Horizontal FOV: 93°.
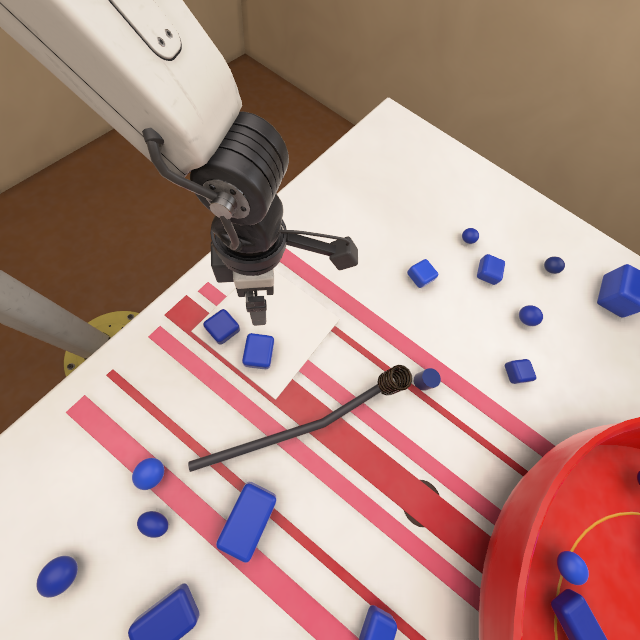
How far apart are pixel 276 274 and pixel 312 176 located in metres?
0.290

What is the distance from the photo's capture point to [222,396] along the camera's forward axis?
52.4 centimetres

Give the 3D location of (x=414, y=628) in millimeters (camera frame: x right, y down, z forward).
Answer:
(140, 457, 448)

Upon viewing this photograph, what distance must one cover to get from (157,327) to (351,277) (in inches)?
15.41

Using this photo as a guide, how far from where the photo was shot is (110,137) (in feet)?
5.290

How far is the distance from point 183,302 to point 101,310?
971 mm

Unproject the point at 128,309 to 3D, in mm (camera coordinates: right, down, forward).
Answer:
(-821, -45, 1298)

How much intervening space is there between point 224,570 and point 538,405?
629mm

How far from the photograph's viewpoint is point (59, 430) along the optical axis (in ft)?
1.558

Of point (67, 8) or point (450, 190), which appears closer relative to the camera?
point (67, 8)

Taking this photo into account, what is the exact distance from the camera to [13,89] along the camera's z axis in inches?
48.46

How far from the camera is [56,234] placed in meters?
1.374

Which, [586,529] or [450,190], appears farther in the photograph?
[450,190]

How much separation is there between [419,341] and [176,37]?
0.570m

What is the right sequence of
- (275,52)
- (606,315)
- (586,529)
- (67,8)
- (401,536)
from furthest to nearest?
(275,52)
(606,315)
(586,529)
(401,536)
(67,8)

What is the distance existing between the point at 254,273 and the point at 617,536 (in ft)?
2.464

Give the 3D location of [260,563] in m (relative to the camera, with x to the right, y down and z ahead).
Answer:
(-0.088, 0.360, 0.448)

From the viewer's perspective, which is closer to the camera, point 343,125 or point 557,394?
point 557,394

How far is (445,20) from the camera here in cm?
130.0

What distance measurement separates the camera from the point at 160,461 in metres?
0.464

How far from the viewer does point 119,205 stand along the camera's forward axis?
1473mm

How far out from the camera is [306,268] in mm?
638

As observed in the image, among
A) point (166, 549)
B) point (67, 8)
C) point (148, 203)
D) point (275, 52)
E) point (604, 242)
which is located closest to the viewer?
point (67, 8)
